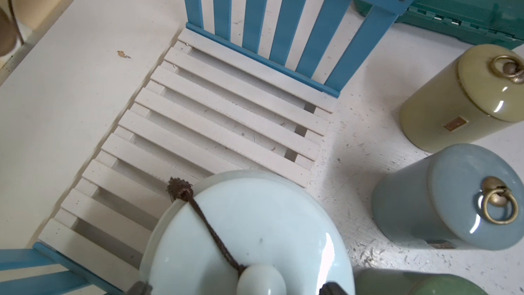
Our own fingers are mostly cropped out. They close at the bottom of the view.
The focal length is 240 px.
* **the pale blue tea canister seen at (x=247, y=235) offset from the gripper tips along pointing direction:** 2.2 centimetres
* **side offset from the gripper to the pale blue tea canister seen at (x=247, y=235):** 0.5 centimetres to the right
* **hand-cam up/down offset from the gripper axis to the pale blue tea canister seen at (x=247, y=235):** 0.7 centimetres up
